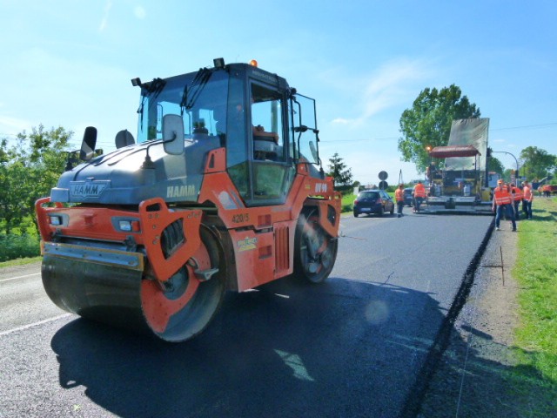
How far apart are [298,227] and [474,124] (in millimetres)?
17607

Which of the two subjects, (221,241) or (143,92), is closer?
(221,241)

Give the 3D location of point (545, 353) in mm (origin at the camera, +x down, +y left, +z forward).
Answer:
(1285, -2379, 3695)

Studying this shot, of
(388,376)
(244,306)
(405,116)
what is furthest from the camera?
(405,116)

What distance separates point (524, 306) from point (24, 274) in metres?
8.01

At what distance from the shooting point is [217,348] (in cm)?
383

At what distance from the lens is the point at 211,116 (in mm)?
4504

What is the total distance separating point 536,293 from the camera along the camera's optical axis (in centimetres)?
553

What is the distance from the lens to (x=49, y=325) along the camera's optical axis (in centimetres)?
443

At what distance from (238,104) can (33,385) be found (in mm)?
3159

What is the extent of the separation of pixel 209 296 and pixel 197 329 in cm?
37

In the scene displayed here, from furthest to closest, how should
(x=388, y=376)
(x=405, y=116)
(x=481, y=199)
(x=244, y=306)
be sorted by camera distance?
(x=405, y=116) > (x=481, y=199) > (x=244, y=306) > (x=388, y=376)

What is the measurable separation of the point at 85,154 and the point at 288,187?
2416 mm

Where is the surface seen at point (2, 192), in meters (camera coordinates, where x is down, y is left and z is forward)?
(-0.53, 9.04, 13.56)

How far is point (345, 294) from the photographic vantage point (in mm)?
5703

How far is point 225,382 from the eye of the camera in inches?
125

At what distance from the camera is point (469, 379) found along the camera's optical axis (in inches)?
127

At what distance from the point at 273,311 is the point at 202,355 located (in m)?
1.42

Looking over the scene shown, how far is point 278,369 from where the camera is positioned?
341 cm

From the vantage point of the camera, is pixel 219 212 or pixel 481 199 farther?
pixel 481 199

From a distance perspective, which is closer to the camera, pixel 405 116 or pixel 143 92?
pixel 143 92

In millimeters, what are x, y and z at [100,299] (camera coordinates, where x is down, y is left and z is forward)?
(770, 1521, 3541)

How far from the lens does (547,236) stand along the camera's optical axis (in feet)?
36.2
